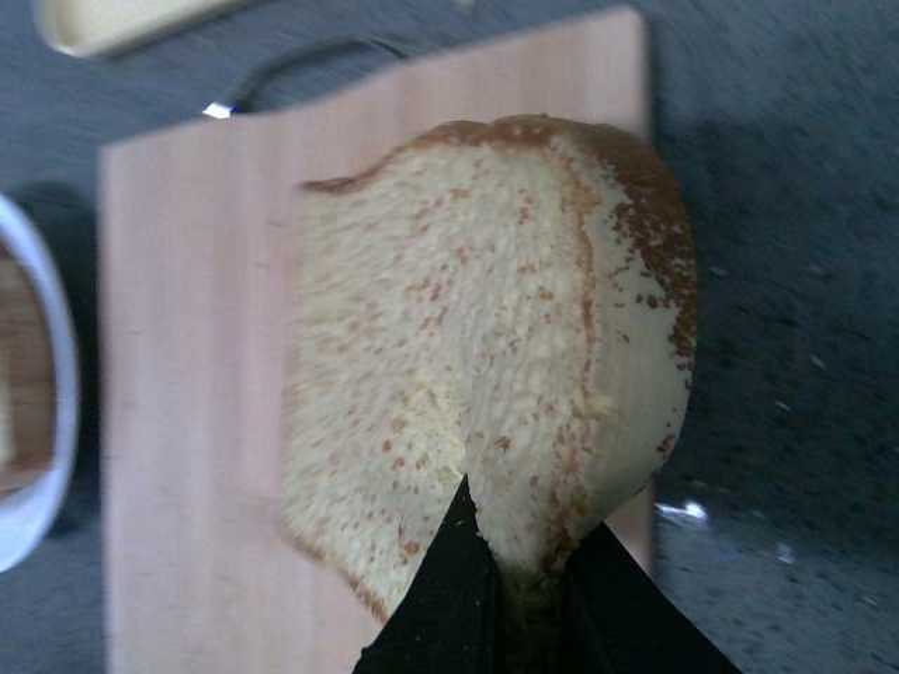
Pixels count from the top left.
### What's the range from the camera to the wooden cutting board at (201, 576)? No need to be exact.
Around 0.24 m.

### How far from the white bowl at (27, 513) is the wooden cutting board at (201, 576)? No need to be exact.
Around 0.09 m.

